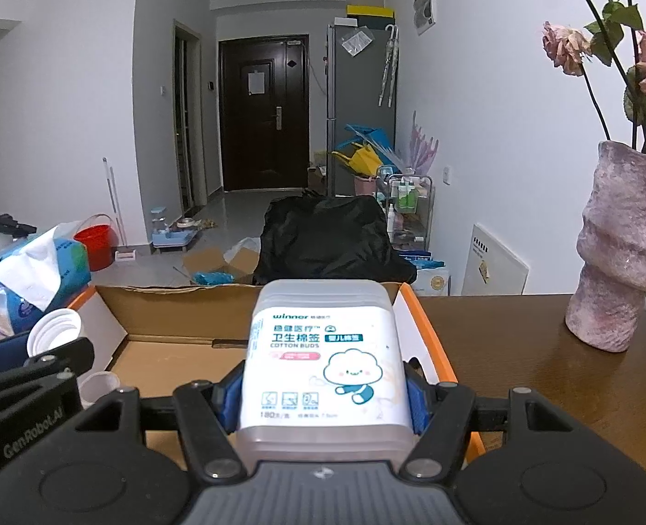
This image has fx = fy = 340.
Is distance camera to the translucent rectangular cotton-bud box at (324, 360) smaller than 0.06 m?
A: Yes B: No
B
Tell which is farther away: the spot at (373, 401) or the spot at (351, 138).
A: the spot at (373, 401) B: the spot at (351, 138)
B
Depth estimate for the spot at (334, 38), please.
A: 1.47 m B: 0.92 m C: 2.34 m D: 3.74 m
C
For this image, determine the depth of the spot at (191, 70).
A: 3.28 m B: 1.53 m C: 0.71 m
A
What's the 3D distance the translucent rectangular cotton-bud box at (324, 360) to the spot at (199, 374)?
A: 0.24 m B: 0.51 m C: 1.08 m
A
How far would I have to move to get from the spot at (351, 138) to the spot at (373, 401) in a straight line?
A: 0.70 m B: 2.74 m C: 1.10 m D: 1.74 m
B
Depth estimate for the spot at (212, 156), please.
A: 4.11 m B: 43.03 m C: 19.67 m D: 8.99 m
A
